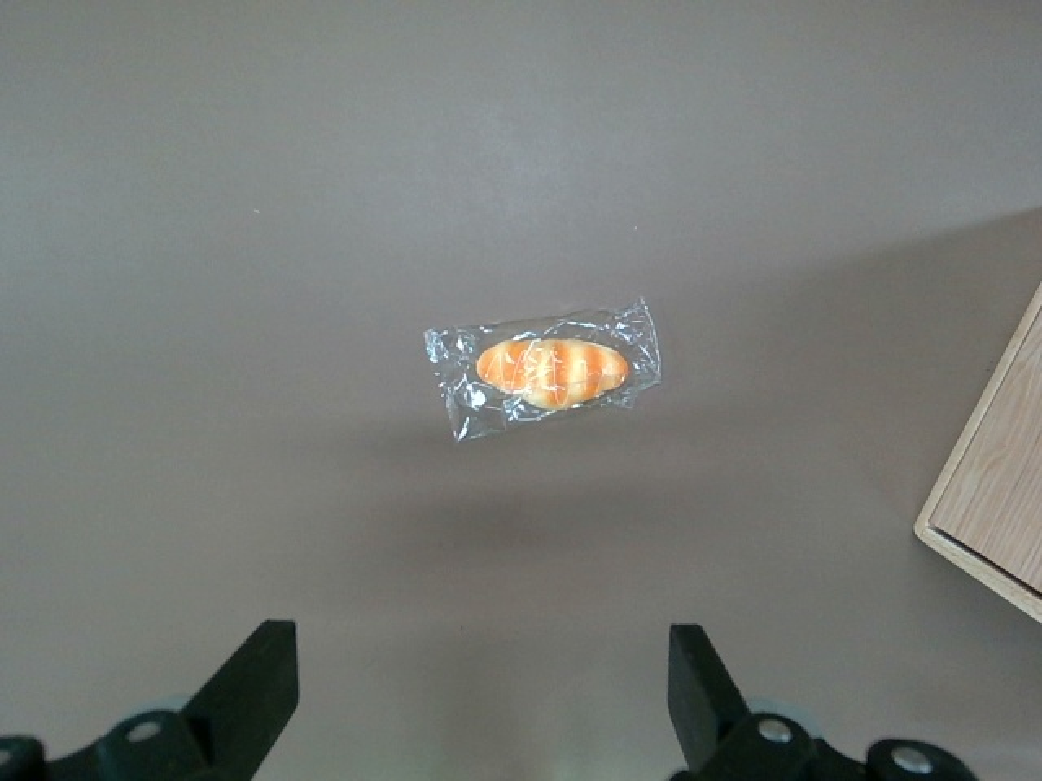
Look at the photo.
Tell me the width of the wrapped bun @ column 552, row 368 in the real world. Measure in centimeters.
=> Roughly 6.2 cm.
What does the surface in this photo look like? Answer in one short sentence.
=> It is a plain, smooth grey surface with some soft shadows.
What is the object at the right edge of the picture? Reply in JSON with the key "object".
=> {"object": "light wooden board or box"}
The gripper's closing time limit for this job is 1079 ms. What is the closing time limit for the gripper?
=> 1079 ms
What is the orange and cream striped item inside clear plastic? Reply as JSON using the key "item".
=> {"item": "small bread roll, real or toy"}
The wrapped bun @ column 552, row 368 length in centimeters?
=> Roughly 13.2 cm.
